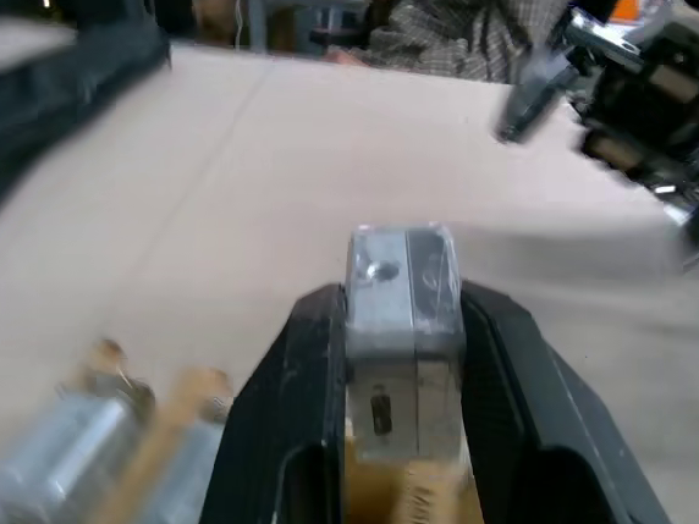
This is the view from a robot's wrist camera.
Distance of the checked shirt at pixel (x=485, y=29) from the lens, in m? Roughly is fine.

0.91 metres.

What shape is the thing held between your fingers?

It is a boxy, rectangular block shape.

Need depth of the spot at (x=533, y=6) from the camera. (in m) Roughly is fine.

0.92 metres.

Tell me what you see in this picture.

Your black gripper fingers are holding a silvery, boxy object over a pale table, with blurry silver and tan items at the lower left, dark robotic hardware at the upper right and checked fabric in the background.

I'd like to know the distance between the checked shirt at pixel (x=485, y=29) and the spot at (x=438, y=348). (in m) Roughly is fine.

0.98 metres.

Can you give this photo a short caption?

A robot gripper holds a small silver object above a pale tabletop.

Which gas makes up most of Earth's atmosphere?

Nitrogen

